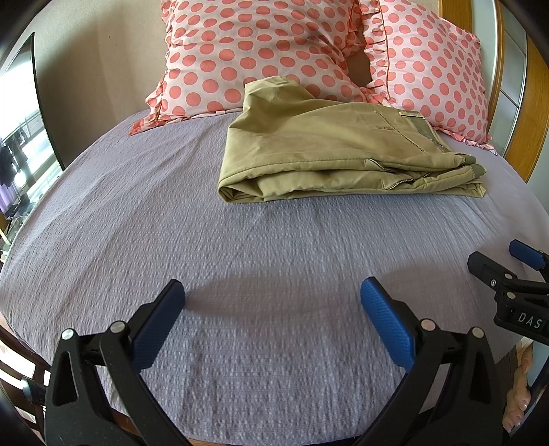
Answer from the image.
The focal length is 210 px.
Where in the image do you see a lilac bedspread, and how far from the camera (in cm)?
[240, 257], 13.0 cm
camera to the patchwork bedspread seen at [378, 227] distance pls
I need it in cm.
I can't find the patchwork bedspread in this picture.
Give me the depth of the spot at [187, 312]. I need it in cm.
Close to 10.4 cm.
what is distance of the spot at [315, 213] to the camera
I need it in cm.
The depth is 15.8 cm.
